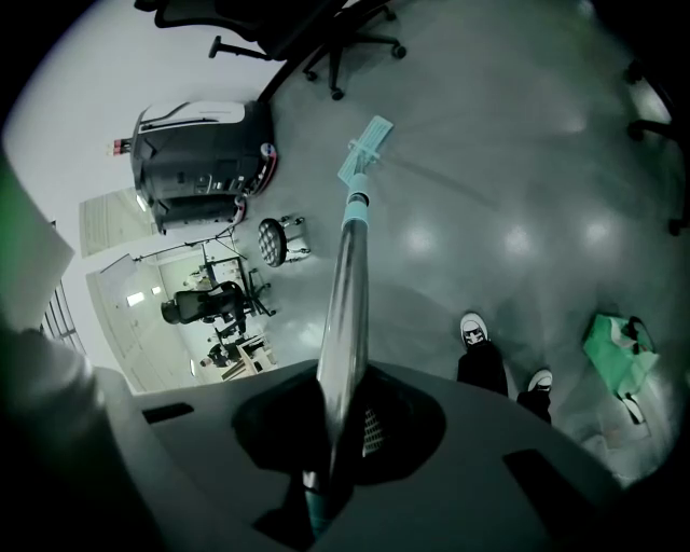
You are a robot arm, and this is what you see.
[request] Compare the depth of pixel column 436, row 201 and pixel column 297, row 307. Which is farther?
[reply] Pixel column 297, row 307.
[request] Compare the depth of pixel column 245, row 221 and pixel column 361, row 134. Which is farther?
[reply] Pixel column 245, row 221.
[request] Compare the depth of pixel column 298, row 222 and pixel column 288, row 240. Which is farther?
[reply] Pixel column 288, row 240.
[request] How far back from the lens is pixel column 279, row 202, in meters? Roughly is fine.
[reply] ~1.2m.
[request] What distance is there between pixel column 297, row 307 and pixel column 288, row 240, in meters? Roughly is fine.
[reply] ~0.6m.
